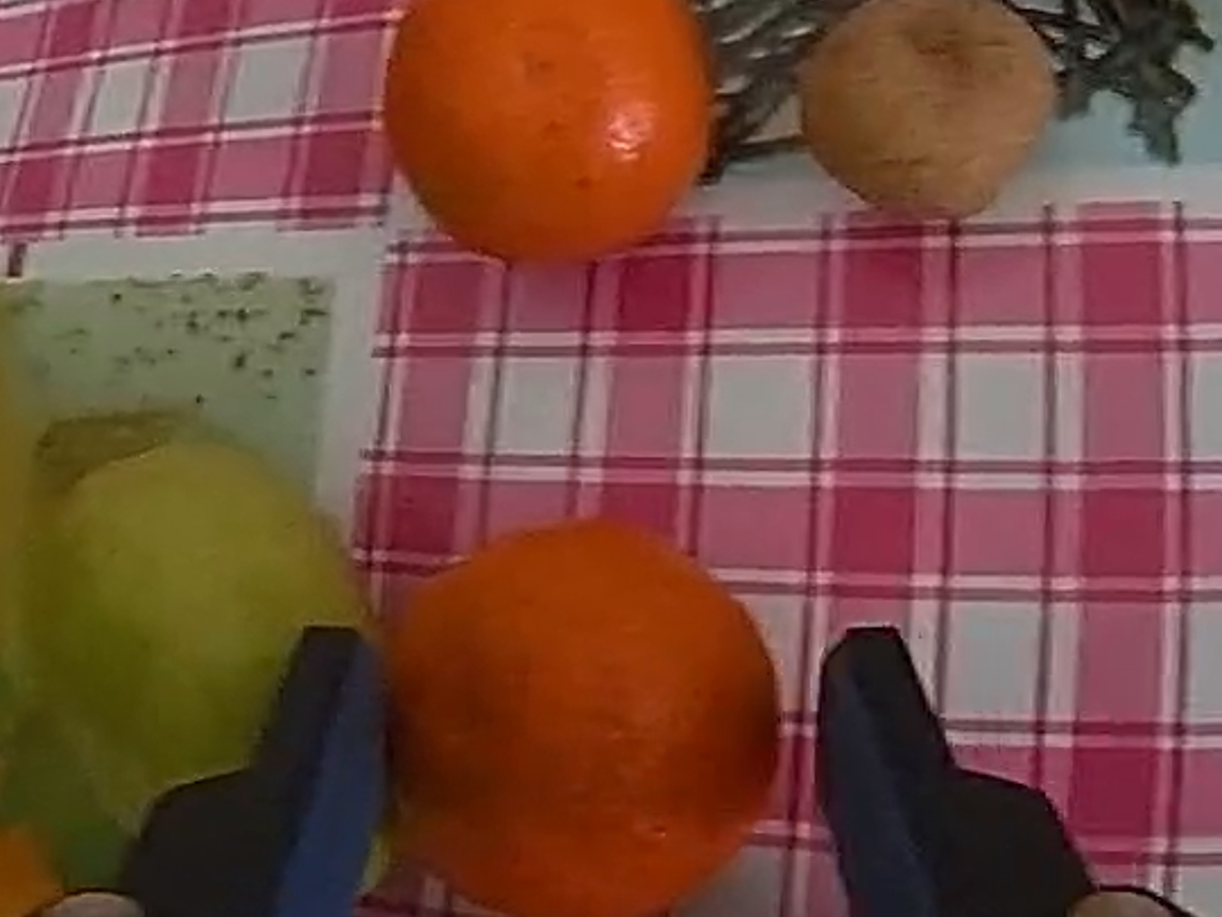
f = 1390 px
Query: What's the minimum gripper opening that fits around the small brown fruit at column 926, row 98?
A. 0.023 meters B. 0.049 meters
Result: A. 0.023 meters
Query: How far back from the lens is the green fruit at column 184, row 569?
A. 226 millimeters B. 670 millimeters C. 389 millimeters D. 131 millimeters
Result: D. 131 millimeters
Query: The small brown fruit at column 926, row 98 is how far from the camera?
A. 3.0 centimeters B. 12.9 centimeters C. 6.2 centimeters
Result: B. 12.9 centimeters
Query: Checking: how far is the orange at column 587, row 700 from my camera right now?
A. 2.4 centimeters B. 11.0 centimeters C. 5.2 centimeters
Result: B. 11.0 centimeters
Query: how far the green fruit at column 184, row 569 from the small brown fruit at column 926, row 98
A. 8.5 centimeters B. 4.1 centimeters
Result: A. 8.5 centimeters
